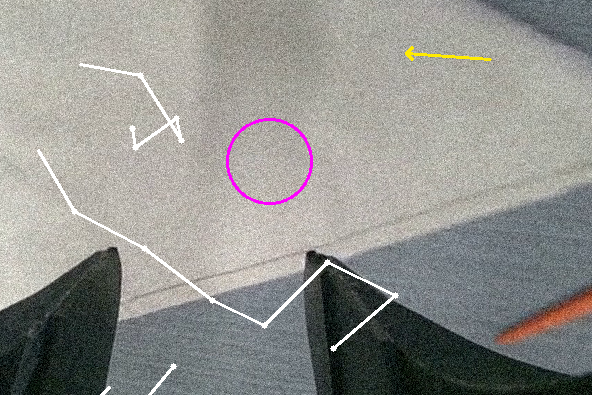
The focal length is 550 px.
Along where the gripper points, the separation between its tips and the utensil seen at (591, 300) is 0.037 m.
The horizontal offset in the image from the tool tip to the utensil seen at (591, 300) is 0.164 m right.
